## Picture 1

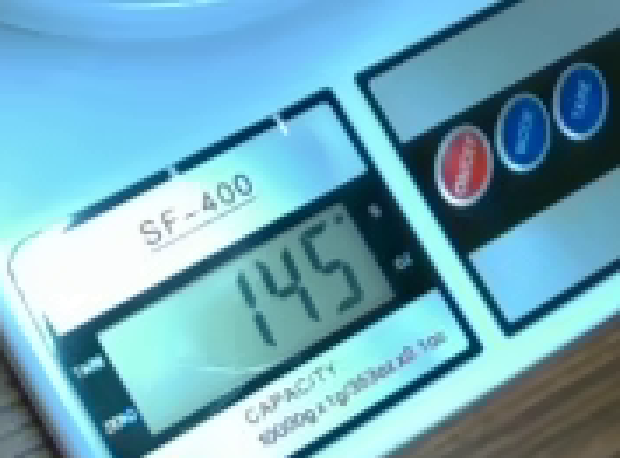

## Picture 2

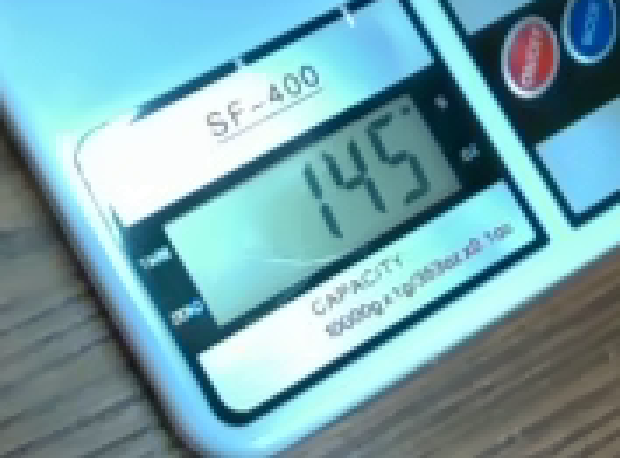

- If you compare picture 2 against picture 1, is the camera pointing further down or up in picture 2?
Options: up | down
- down
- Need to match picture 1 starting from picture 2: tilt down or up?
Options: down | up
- up
